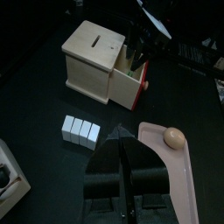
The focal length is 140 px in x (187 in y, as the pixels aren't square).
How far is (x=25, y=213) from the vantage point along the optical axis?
0.270 meters

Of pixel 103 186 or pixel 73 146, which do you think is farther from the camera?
pixel 73 146

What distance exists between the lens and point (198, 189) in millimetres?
352

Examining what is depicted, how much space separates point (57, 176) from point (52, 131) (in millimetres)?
94

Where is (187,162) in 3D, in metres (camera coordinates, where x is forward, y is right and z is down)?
(0.375, 0.207, 0.102)

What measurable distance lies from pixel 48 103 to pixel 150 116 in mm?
318

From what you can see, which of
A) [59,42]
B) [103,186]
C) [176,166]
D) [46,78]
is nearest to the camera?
[103,186]

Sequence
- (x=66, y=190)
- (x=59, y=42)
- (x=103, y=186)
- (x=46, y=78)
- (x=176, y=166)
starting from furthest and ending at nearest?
1. (x=59, y=42)
2. (x=46, y=78)
3. (x=176, y=166)
4. (x=66, y=190)
5. (x=103, y=186)

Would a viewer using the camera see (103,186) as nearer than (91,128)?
Yes

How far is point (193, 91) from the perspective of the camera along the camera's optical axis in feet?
1.779

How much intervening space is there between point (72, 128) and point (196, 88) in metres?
0.503

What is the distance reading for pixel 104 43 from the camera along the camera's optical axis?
15.94 inches

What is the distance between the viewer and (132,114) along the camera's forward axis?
0.436 metres

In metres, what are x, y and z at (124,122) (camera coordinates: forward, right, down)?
(0.417, 0.037, 0.021)

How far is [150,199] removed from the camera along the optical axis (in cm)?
7.2

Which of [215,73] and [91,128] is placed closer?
[91,128]

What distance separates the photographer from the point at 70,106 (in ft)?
1.355

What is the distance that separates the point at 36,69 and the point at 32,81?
46 mm

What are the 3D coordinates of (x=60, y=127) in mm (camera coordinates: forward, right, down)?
(374, -141, 29)

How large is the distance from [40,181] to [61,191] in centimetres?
5.1

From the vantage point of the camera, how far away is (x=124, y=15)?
0.743 m

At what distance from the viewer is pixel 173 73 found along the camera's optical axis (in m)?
0.579

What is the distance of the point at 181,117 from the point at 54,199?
1.370ft
